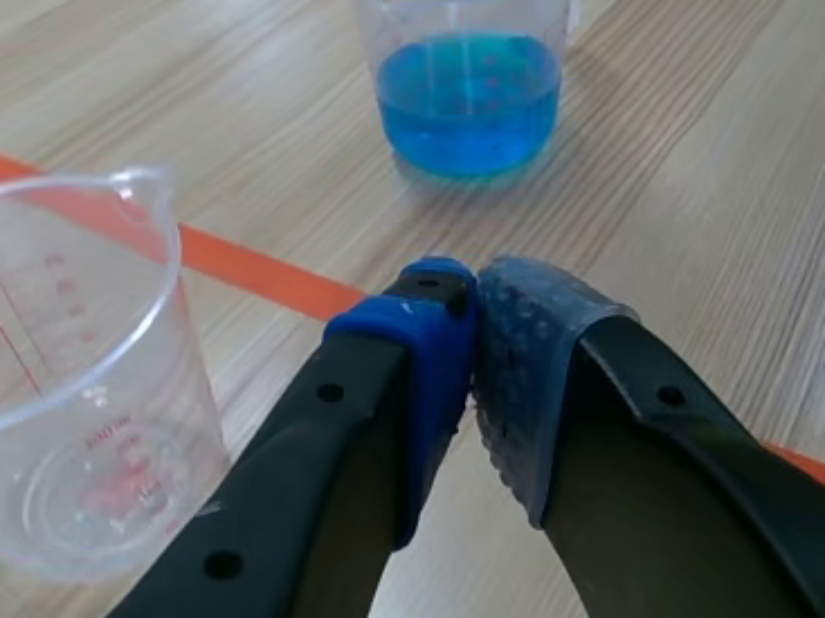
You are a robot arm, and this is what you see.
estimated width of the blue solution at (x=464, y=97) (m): 0.07
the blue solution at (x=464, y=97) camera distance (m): 0.34
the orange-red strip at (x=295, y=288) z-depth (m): 0.34
